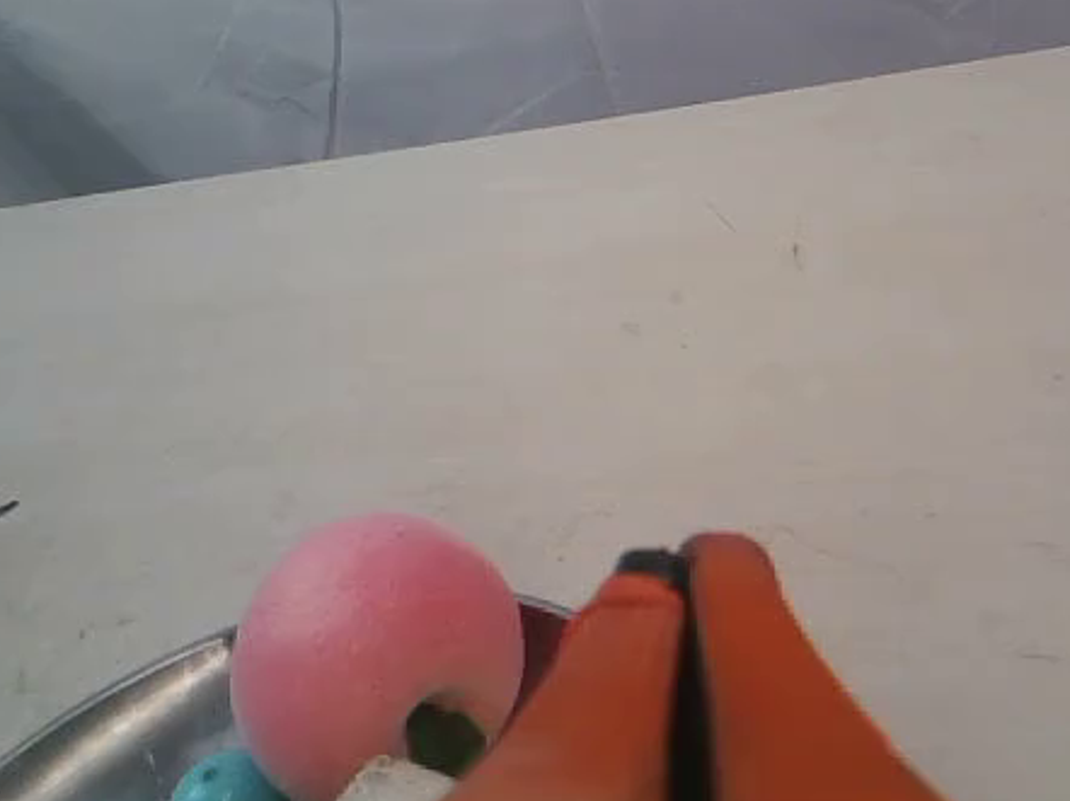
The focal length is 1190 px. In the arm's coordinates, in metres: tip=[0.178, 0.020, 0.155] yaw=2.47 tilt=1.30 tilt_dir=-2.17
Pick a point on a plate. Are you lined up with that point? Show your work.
Plate: pixel (44, 782)
Spot straight below the gripper: below the picture
Error right in the picture ≈ -0.243 m
Error up in the picture ≈ 0.132 m
Picture right, in the arm's axes = (cos(yaw), sin(yaw)) = (cos(2.47), sin(2.47)) = (-0.783, 0.622)
Picture up, in the arm's axes = (-sin(yaw), cos(yaw)) = (-0.622, -0.783)
Move = error right × picture right + error up × picture up = -0.243 × (-0.783, 0.622) + 0.132 × (-0.622, -0.783) = (0.108, -0.255) m
New position = tip + move = (0.178, 0.020) + (0.108, -0.255) = (0.286, -0.235) m
Length of the move = √(0.108² + (-0.255)²) = 0.277 m
Lined up (within 0.02 m)? 0.277 ≥ 0.02, so no
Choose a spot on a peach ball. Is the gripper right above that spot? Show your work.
Peach ball: pixel (374, 649)
Spot straight below the gripper: below the picture
Error right in the picture ≈ -0.108 m
Error up in the picture ≈ 0.111 m
Picture right, in the arm's axes = (cos(yaw), sin(yaw)) = (cos(2.47), sin(2.47)) = (-0.783, 0.622)
Picture up, in the arm's axes = (-sin(yaw), cos(yaw)) = (-0.622, -0.783)
Move = error right × picture right + error up × picture up = -0.108 × (-0.783, 0.622) + 0.111 × (-0.622, -0.783) = (0.016, -0.154) m
New position = tip + move = (0.178, 0.020) + (0.016, -0.154) = (0.194, -0.134) m
Length of the move = √(0.016² + (-0.154)²) = 0.155 m
Lined up (within 0.02 m)? 0.155 ≥ 0.02, so no
